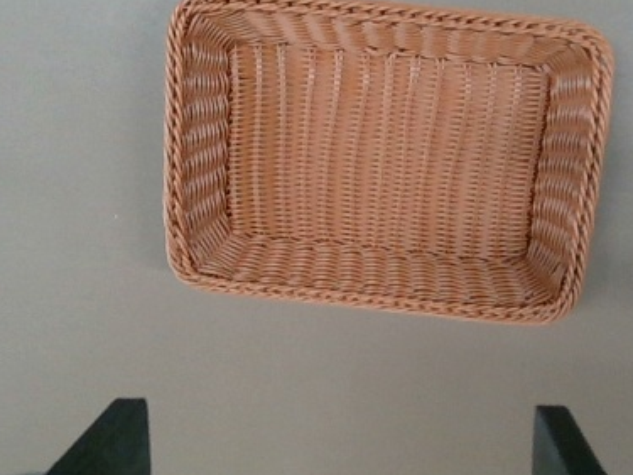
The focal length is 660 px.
(1) depth of the spot at (321, 78)
Measure in cm. Reply in plain English.
Solution: It's 56.0 centimeters away.
(2) How far off is the spot at (112, 365) from the brown basket at (378, 16), in cm? Reply in plain English.
Solution: They're about 42.4 centimeters apart.
(3) How far apart, point to point, are the spot at (537, 29) and the spot at (453, 382), in cm? Reply in plain English.
Solution: Roughly 33.6 centimeters in a straight line.
(4) Say the depth of the brown basket at (378, 16). Measure in cm. Reply in plain English.
Solution: The depth is 48.5 centimeters.
(5) Check whether the distance from the camera to the spot at (537, 29) exceeds 26 centimeters. Reply YES or NO.
Solution: YES
(6) I'm trying to tell which is farther from the camera, the spot at (453, 399) or the spot at (476, 313). Reply in plain English.
Solution: It's the spot at (453, 399).
(7) Find the real distance, not the image one, between the spot at (321, 78) and the spot at (476, 313). Measure in cm. Reply in plain English.
Solution: 23.9 centimeters
(8) Quick one: depth of the spot at (627, 158), in cm? Reply in plain English.
Solution: I'd estimate 54.7 centimeters.
